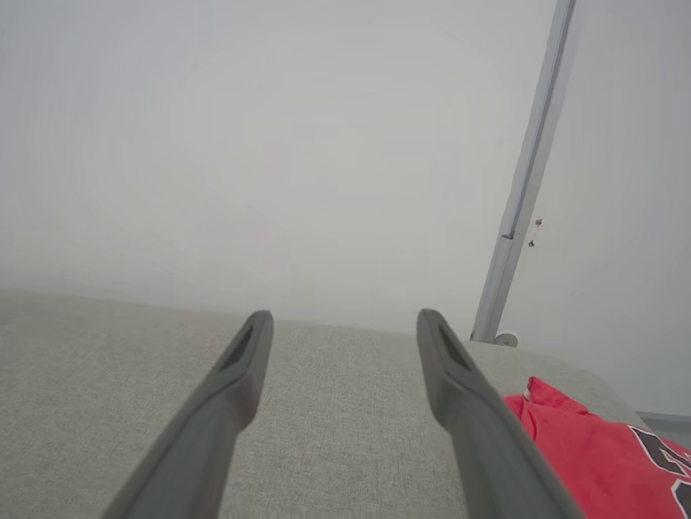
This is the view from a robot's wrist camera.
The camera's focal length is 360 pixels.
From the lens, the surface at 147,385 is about 31.5 centimetres away.
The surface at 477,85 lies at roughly 48.6 centimetres from the camera.
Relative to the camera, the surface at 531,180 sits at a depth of 54.4 centimetres.
